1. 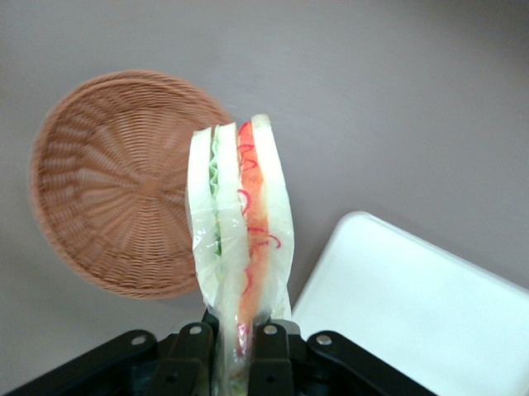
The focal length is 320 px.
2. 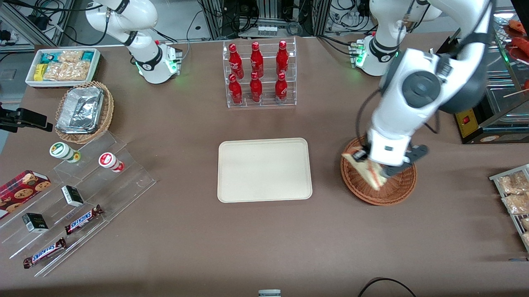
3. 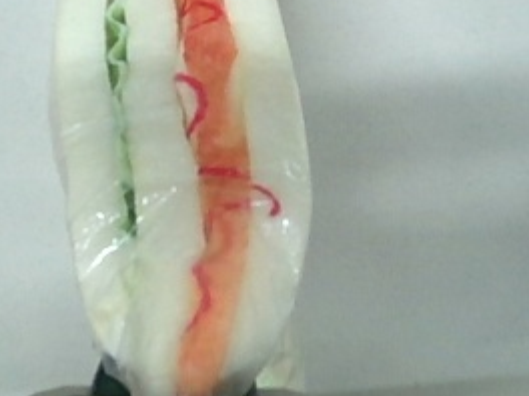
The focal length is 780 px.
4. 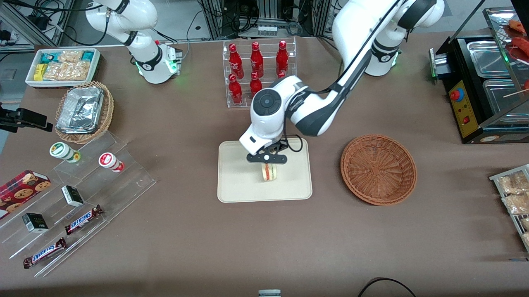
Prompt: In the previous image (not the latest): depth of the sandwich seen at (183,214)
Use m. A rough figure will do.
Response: 0.14

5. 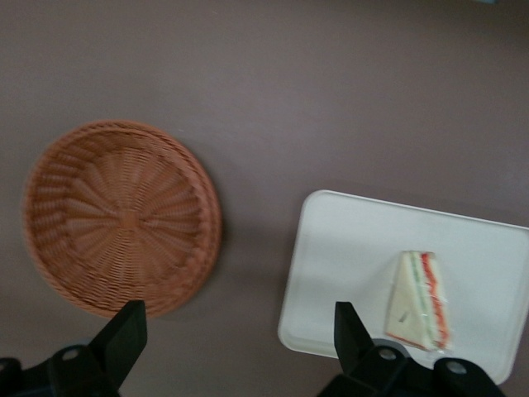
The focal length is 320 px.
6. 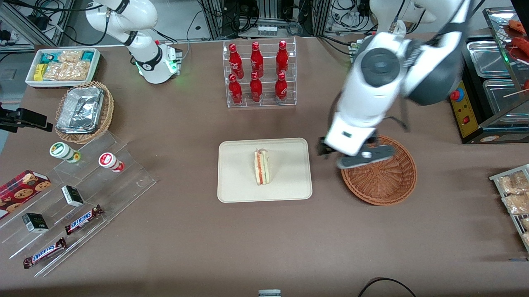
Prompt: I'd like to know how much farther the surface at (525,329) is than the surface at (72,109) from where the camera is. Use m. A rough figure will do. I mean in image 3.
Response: 0.17

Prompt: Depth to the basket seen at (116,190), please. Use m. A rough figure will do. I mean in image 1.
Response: 0.45

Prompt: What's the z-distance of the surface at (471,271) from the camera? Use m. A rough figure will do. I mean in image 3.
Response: 0.31

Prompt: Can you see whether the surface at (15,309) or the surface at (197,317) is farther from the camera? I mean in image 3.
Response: surface at (15,309)

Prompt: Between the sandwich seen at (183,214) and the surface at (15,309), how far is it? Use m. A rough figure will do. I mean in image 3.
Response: 0.19

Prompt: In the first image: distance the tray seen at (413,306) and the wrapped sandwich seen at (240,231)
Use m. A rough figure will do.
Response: 0.43

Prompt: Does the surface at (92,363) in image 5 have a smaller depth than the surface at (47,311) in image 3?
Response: yep

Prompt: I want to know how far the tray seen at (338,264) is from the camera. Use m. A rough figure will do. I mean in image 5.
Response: 0.51

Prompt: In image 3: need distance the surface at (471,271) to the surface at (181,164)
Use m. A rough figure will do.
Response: 0.19

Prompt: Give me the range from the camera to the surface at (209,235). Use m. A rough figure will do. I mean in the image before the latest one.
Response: 0.46

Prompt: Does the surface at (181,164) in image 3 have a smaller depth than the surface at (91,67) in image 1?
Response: yep

